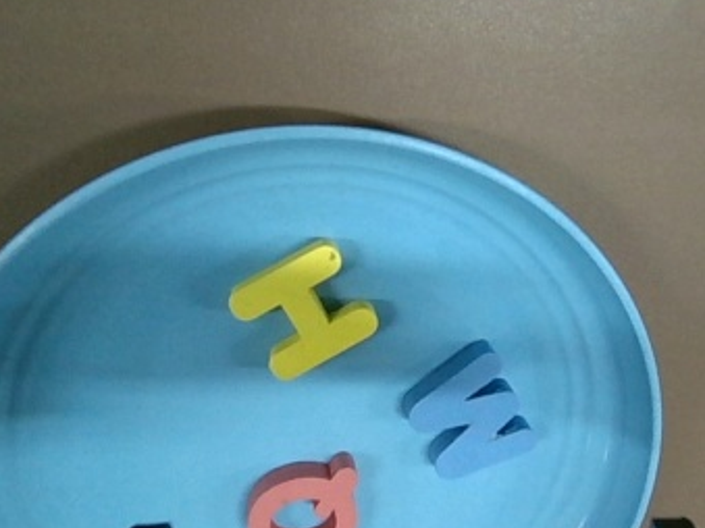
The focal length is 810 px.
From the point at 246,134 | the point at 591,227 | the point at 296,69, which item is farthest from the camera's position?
the point at 591,227

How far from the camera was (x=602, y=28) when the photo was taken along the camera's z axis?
209 mm

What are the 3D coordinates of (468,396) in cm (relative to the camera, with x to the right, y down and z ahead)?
(3.5, 3.9, 23.6)

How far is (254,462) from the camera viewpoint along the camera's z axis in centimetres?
24.3

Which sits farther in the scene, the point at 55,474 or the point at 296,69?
the point at 55,474

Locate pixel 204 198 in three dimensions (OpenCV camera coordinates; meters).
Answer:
(-0.036, -0.017, 0.209)

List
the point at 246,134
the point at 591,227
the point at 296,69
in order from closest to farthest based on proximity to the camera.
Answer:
the point at 246,134 → the point at 296,69 → the point at 591,227

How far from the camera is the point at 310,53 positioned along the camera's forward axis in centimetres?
20.6

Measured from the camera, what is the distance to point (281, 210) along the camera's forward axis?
0.703 ft

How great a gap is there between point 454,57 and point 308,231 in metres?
0.060

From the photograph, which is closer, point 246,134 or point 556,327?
point 246,134

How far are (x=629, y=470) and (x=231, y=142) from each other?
15.1cm

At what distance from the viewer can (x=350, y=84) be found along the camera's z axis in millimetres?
210

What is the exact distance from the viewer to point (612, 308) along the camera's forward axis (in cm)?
21.5

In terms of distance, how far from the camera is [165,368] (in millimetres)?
230

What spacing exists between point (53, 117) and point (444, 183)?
98mm

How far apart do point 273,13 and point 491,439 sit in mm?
136

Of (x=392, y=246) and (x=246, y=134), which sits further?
(x=392, y=246)

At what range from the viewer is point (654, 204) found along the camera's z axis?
229 mm

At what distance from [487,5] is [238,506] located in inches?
6.32

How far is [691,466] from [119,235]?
0.196m

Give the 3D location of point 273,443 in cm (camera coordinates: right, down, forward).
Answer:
(-2.2, 5.2, 24.1)

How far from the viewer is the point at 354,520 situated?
0.244 m
